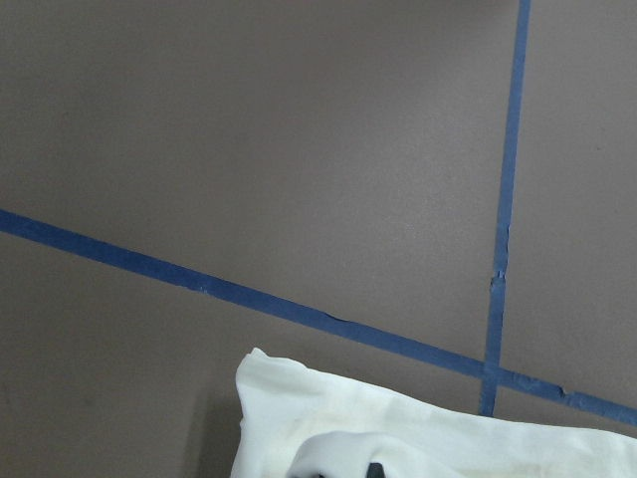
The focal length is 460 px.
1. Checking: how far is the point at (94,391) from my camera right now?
20.6 centimeters.
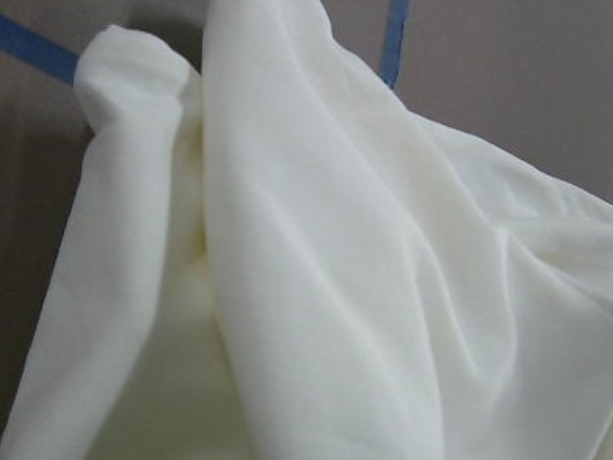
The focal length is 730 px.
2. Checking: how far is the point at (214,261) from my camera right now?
19.5 centimeters.
